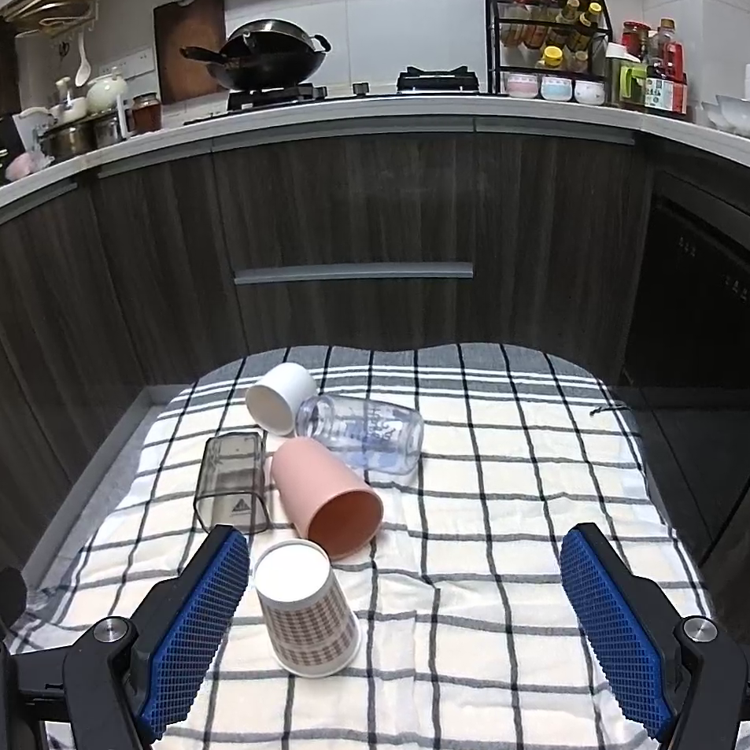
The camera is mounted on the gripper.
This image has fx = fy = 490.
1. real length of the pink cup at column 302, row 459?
0.119 meters
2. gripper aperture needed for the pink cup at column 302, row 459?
0.067 meters
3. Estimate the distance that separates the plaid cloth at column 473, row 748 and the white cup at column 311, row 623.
0.143 meters
